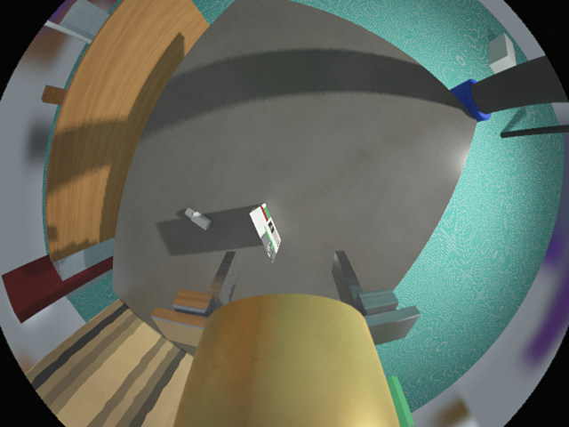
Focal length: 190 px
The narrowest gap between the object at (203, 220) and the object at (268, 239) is 72mm.
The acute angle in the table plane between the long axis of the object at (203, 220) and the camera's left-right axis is 30 deg.
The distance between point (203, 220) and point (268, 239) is 120mm.
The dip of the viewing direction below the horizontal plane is 79 deg.
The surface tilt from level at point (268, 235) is 90 deg.
